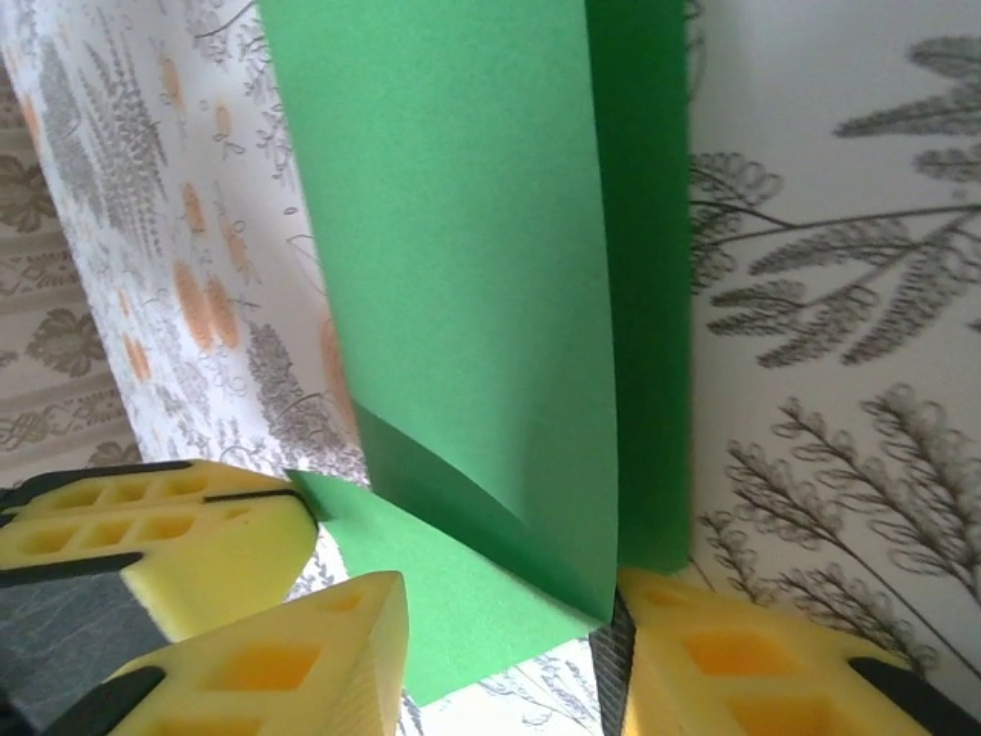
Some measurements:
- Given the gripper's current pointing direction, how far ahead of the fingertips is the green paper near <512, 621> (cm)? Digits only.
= 2.2
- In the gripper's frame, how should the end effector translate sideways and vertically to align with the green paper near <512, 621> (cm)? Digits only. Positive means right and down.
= (0.3, 3.0)
